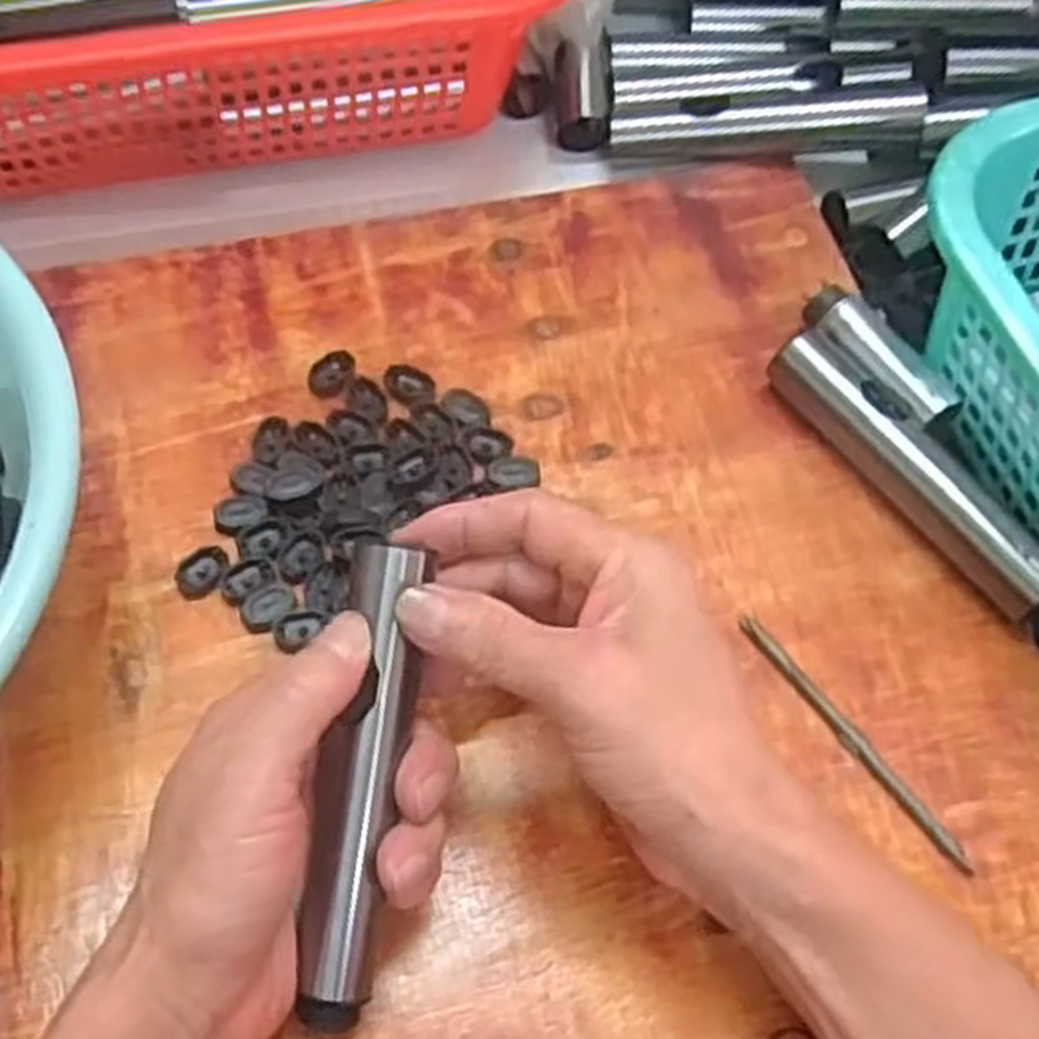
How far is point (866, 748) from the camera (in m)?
0.413
